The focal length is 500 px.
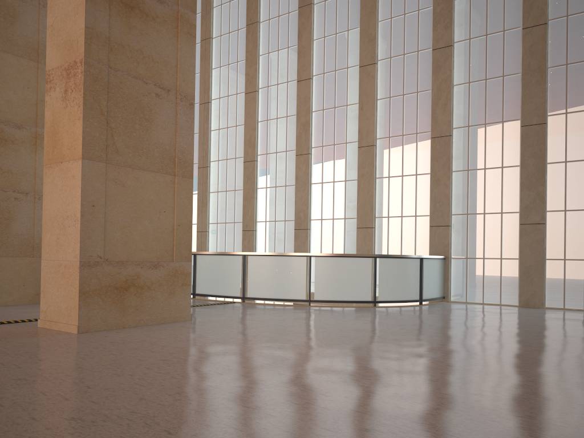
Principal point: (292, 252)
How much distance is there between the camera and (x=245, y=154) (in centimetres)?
2567

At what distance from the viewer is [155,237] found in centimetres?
1171

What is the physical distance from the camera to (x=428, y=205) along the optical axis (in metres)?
20.1

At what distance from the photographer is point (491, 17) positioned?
18848 mm

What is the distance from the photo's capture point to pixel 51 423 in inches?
186

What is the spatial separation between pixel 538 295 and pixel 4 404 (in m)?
16.9

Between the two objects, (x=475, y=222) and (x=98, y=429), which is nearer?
(x=98, y=429)

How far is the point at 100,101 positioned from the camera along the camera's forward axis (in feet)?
34.4

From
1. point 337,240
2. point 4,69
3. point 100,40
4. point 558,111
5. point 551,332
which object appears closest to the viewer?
point 100,40

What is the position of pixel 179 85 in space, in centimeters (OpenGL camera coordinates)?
(-273, 404, -1223)

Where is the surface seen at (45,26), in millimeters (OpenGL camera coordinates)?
(-7924, 7263, -16251)

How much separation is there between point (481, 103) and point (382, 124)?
4067 millimetres

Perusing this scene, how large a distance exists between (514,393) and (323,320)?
7.21 metres

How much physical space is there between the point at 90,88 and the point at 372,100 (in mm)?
13869

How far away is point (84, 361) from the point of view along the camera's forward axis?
7478 millimetres

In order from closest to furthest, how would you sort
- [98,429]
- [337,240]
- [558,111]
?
[98,429], [558,111], [337,240]

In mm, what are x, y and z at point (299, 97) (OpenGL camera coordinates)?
(363, 7267, -23770)

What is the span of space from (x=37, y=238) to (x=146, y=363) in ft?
35.0

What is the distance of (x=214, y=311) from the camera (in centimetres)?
1479

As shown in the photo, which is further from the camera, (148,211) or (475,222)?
(475,222)

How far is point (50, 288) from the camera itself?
1076 cm

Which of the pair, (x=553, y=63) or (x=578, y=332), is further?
(x=553, y=63)

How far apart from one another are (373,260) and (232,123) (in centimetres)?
1088
